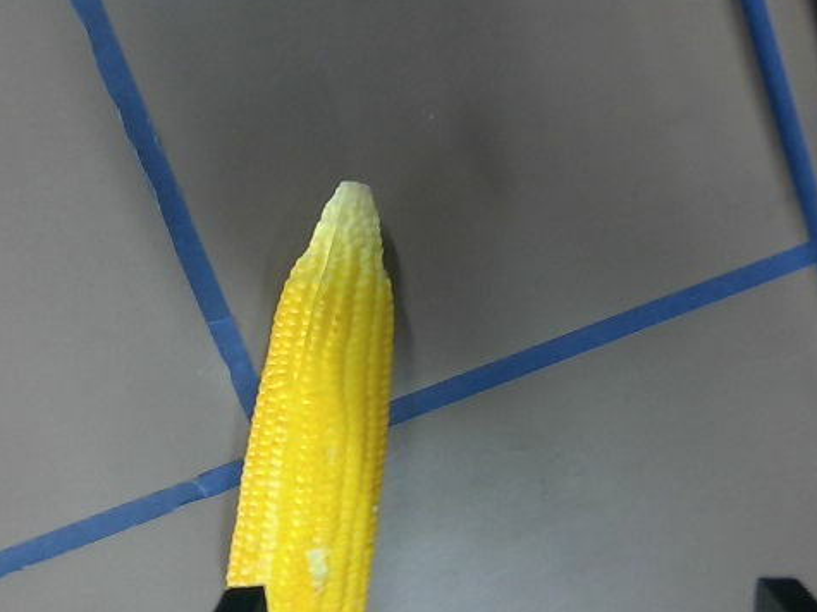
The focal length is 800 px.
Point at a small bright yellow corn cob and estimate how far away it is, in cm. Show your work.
Location: (310, 487)
Opposite edges: (254, 426), (383, 445)
Size in pixels = √((383 − 254)² + (445 − 426)²) = 130 px
Physical size ≈ 4.4 cm
Distance = focal length × physical size / size in pixels = 800 × 4.4 / 130 = 27.1 cm
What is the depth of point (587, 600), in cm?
31.8
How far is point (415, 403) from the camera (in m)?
0.298
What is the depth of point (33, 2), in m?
0.260
